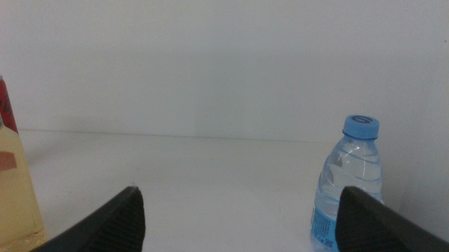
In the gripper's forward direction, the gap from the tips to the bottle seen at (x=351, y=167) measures 0.166 m.
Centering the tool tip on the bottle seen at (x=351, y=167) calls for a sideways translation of 0.111 m right.
